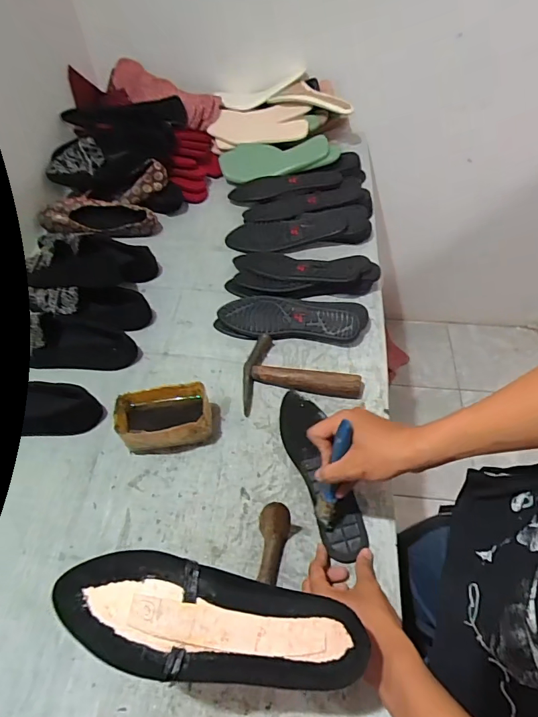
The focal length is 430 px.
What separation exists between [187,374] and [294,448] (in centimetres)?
21.5

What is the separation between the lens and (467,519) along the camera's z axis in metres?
0.478

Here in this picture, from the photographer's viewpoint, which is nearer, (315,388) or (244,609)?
(244,609)

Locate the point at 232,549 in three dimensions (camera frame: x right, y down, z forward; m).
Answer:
(-0.047, 0.241, 0.541)

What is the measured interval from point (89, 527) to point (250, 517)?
21.3 centimetres

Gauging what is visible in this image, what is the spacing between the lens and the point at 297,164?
0.954 meters

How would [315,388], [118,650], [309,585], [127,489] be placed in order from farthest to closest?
[315,388] → [127,489] → [309,585] → [118,650]

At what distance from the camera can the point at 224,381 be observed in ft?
2.251

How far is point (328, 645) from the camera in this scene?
1.128 feet

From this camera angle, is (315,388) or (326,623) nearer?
(326,623)

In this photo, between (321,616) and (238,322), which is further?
(238,322)

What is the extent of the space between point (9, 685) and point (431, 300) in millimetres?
1700

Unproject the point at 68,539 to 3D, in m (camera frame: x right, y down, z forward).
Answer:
(-0.260, 0.234, 0.554)

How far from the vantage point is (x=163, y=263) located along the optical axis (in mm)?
849

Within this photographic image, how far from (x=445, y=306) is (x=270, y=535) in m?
1.502

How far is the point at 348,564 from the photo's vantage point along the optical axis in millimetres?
526

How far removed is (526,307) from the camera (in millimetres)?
1751

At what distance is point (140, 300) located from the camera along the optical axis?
76.2 cm

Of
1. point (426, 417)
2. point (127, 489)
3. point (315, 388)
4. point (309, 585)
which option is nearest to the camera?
point (309, 585)

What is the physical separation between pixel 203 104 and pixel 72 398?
0.777 meters

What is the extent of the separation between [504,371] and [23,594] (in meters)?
1.648

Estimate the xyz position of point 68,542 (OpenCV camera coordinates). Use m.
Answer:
(-0.258, 0.237, 0.553)

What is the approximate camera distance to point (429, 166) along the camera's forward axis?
4.916 feet
